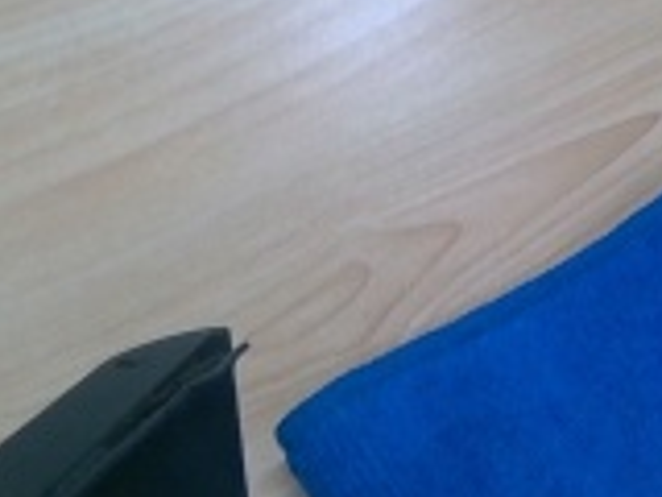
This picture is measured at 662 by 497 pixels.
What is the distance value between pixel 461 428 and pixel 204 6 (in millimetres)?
151

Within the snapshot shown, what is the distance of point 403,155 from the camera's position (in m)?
0.236

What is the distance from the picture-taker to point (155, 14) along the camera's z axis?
0.271 m

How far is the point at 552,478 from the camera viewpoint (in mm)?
175

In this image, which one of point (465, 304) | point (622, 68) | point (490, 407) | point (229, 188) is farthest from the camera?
point (622, 68)

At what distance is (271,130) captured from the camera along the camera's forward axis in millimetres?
242

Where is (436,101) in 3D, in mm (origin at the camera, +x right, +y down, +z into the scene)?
(29, -40, 248)

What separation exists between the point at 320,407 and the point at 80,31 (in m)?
0.136

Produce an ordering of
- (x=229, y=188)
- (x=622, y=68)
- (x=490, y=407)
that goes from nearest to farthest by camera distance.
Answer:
(x=490, y=407), (x=229, y=188), (x=622, y=68)

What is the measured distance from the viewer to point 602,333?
0.195 metres

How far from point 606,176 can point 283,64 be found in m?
0.093

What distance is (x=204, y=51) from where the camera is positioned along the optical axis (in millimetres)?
261

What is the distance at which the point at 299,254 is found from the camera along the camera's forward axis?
21.7cm

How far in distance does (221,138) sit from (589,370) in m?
0.111

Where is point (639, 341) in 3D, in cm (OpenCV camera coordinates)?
(6.9, 2.1, 19.3)

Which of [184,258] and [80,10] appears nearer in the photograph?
[184,258]

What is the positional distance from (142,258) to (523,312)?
0.087m

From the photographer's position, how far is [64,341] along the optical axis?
0.205 m

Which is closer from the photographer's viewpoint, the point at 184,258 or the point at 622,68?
the point at 184,258

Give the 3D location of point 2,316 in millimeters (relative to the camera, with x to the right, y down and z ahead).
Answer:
(-67, 15, 210)

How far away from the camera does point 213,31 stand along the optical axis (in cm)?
26.6

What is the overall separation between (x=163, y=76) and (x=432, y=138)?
7.2cm

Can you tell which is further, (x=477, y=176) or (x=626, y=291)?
(x=477, y=176)
